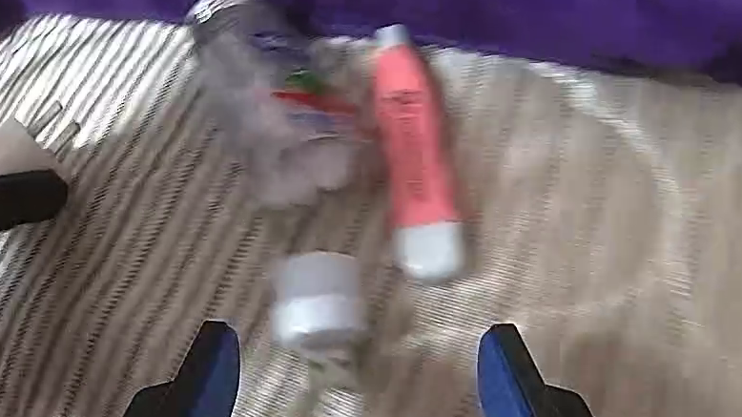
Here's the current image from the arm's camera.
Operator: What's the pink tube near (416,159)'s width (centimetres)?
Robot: 2.0 centimetres
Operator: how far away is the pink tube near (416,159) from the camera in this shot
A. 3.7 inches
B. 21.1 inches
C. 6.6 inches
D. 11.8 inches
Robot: C.
